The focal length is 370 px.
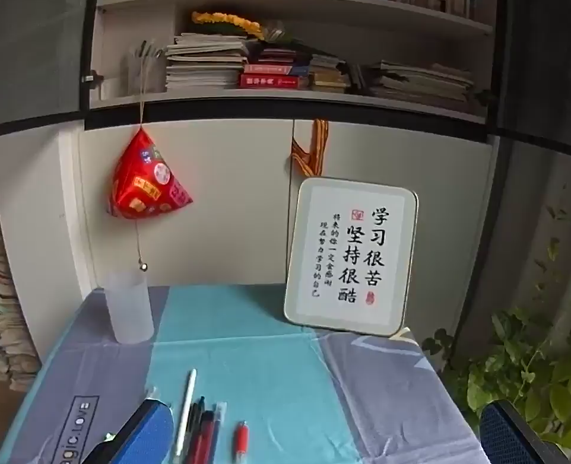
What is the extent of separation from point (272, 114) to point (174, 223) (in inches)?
13.66

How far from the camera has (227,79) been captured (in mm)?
823

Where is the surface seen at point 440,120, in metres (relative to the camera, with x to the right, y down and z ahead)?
(0.378, -0.295, 0.841)

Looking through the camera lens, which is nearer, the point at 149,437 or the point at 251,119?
the point at 149,437

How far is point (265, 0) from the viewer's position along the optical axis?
0.784m

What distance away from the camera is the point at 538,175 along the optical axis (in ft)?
2.490

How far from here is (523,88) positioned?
0.731 m

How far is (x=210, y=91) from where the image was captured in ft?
2.594

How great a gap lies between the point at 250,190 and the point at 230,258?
0.180 m

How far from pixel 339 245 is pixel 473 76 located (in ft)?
2.358

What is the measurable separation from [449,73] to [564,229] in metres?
0.525

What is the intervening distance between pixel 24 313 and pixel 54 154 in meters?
0.472

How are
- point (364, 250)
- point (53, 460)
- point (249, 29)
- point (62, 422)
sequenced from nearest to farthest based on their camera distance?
point (53, 460) < point (62, 422) < point (364, 250) < point (249, 29)

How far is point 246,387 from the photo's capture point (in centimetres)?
43.6

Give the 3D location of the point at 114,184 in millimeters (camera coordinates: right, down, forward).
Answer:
(-355, -109, 700)

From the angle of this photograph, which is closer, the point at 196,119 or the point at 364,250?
the point at 364,250

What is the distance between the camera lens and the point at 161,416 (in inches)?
3.84

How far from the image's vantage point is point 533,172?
0.777 m

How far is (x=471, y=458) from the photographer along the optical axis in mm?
311

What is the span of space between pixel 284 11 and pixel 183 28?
270mm

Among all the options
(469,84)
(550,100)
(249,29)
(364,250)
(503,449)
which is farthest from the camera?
(469,84)

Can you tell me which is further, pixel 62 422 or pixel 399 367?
pixel 399 367

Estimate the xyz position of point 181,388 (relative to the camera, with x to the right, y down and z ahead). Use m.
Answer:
(-0.139, 0.196, 0.429)
